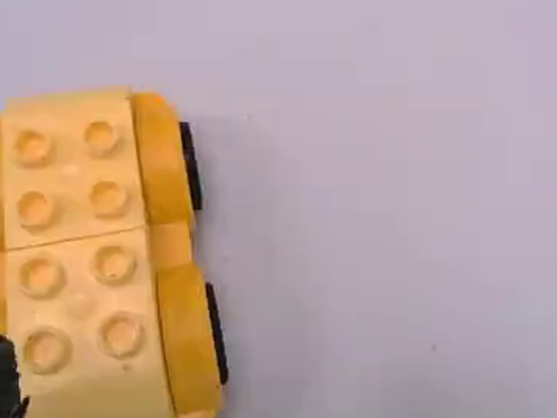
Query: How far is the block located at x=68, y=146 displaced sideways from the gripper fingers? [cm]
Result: Left: 6.1 centimetres.
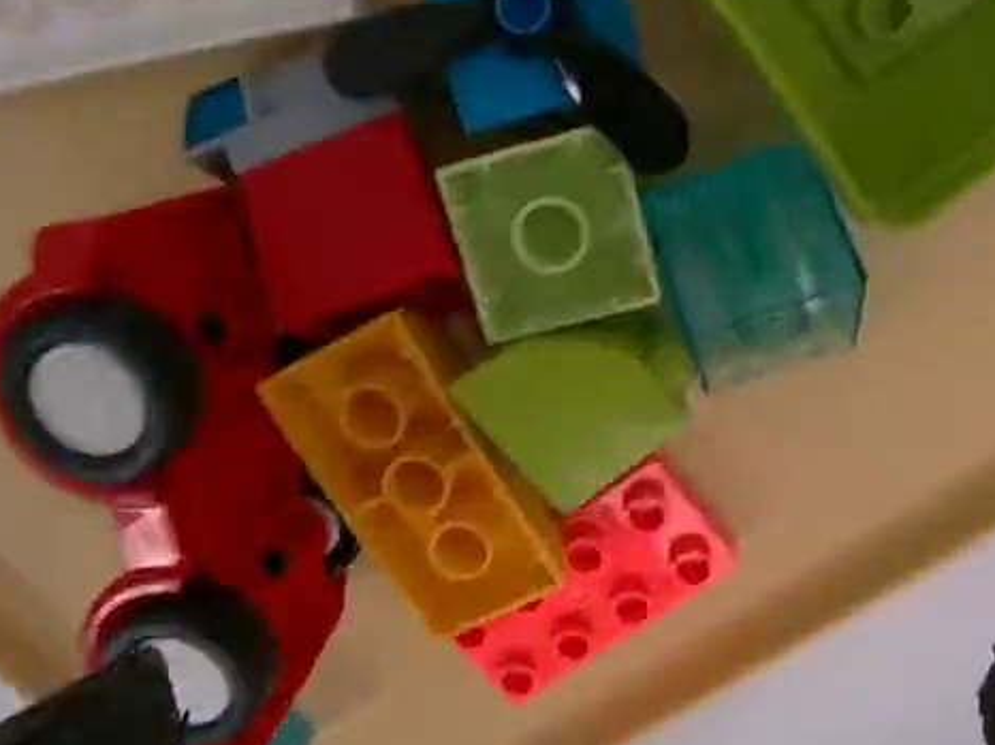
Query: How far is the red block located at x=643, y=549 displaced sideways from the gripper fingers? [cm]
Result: Right: 1.3 centimetres.
